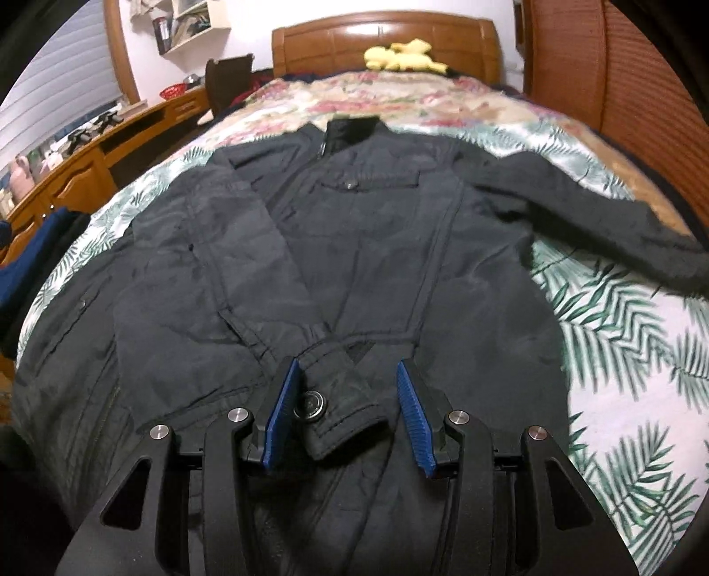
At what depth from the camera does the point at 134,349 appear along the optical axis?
13.1 cm

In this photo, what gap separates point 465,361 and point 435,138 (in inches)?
14.28

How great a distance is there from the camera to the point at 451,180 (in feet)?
0.863

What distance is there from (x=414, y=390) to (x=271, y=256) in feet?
0.486

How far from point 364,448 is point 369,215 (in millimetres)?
199

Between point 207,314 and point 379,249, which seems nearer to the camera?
point 207,314

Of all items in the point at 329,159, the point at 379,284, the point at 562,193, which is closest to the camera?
the point at 379,284

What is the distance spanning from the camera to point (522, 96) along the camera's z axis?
87.7cm

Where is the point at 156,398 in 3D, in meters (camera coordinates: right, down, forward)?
(-0.098, 0.055, 0.111)

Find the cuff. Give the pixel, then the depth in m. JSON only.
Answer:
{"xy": [341, 407], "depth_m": 0.106}

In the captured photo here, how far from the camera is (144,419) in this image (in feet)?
0.339

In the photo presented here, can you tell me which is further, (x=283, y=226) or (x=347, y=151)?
(x=347, y=151)

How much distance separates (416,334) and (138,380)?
6.52 inches

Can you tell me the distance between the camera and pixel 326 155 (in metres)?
0.383

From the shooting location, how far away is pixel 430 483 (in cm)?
9.4

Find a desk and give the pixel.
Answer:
(88, 155)

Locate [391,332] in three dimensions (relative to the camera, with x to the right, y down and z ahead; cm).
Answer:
(2.7, 2.3, 15.9)

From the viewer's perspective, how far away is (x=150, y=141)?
43.79 inches

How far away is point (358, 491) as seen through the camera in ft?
0.311
